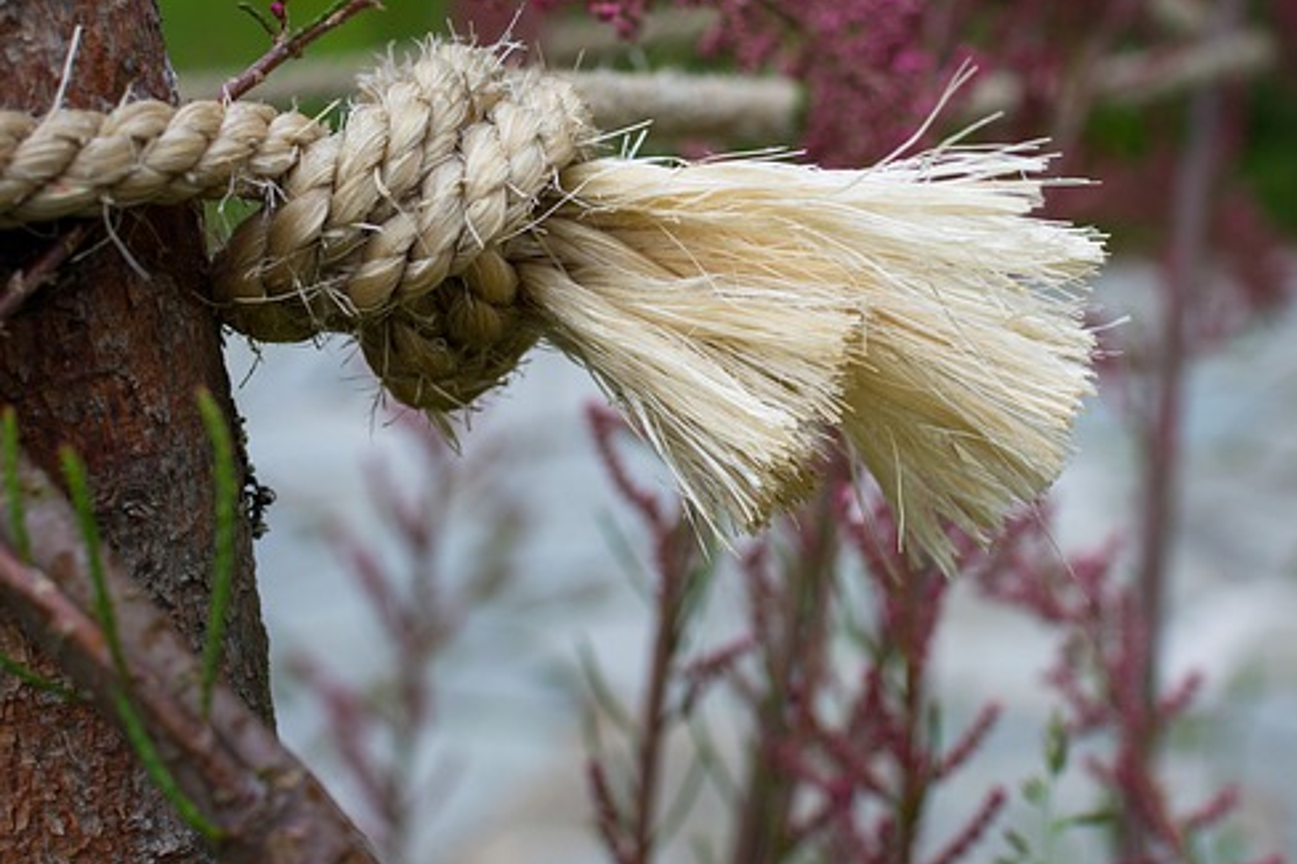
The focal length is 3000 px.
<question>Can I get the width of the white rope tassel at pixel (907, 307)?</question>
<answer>83 mm</answer>
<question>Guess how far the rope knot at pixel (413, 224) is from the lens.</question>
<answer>525 mm</answer>
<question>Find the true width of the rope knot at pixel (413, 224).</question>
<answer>65 mm</answer>
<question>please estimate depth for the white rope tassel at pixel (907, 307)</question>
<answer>543 mm</answer>
